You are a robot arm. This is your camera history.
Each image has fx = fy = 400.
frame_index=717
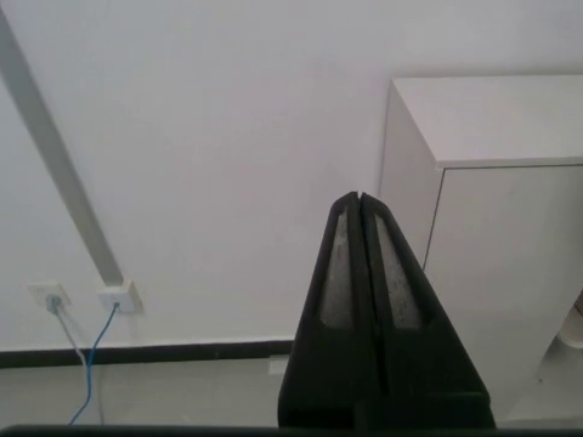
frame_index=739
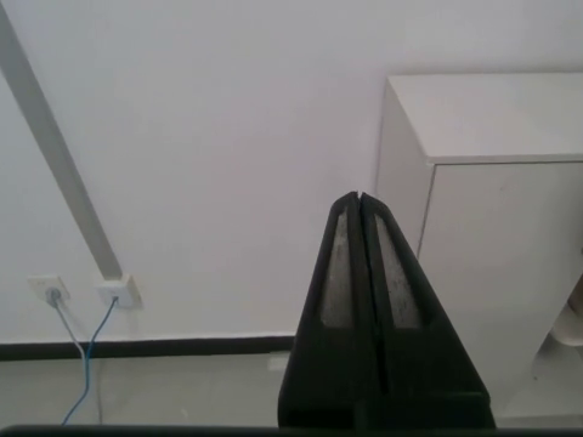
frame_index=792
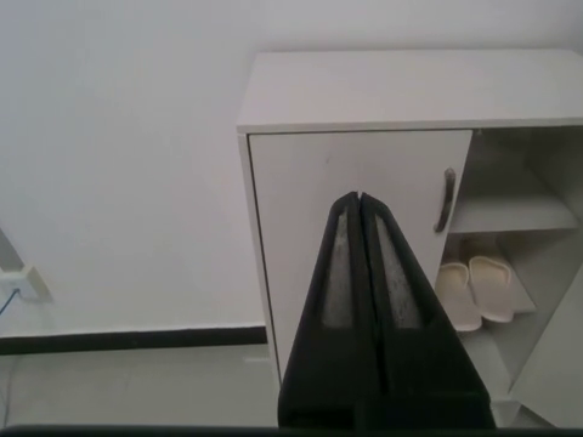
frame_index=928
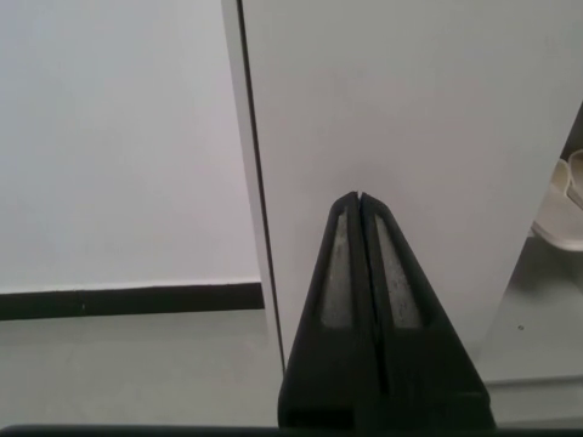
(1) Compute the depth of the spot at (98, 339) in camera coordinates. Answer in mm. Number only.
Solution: 819
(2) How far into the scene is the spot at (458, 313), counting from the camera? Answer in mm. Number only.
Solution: 448
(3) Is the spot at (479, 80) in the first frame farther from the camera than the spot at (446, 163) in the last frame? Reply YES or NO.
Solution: YES
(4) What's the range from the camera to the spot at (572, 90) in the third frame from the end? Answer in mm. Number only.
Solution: 585
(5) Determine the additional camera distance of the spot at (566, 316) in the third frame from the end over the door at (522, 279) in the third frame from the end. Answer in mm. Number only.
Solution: 196
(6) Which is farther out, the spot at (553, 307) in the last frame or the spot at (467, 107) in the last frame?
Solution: spot at (553, 307) in the last frame
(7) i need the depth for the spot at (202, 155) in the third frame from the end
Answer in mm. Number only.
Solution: 782
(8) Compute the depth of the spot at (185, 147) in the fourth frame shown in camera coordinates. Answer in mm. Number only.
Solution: 636
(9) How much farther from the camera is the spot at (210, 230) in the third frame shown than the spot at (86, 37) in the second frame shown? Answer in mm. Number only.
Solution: 244
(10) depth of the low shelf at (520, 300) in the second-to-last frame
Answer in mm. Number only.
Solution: 779
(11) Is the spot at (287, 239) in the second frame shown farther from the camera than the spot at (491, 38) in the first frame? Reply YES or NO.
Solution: YES
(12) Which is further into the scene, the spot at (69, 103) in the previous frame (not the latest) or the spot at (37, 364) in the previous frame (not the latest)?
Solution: spot at (37, 364) in the previous frame (not the latest)
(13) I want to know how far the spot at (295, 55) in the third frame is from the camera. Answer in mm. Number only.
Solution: 653
